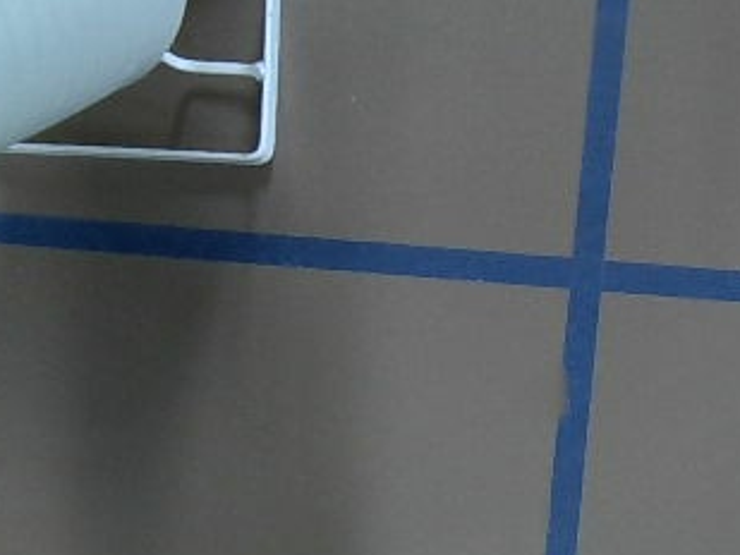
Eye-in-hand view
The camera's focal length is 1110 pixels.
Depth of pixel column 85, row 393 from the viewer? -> Approximately 360 mm.
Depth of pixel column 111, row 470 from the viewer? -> Approximately 359 mm.
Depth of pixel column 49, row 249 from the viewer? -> Approximately 360 mm.
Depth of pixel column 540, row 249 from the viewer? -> Approximately 344 mm.
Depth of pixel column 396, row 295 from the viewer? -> Approximately 349 mm.
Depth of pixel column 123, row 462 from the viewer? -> Approximately 359 mm.
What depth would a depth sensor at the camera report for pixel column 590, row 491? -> Approximately 343 mm.
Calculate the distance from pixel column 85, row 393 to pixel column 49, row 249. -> Approximately 47 mm.
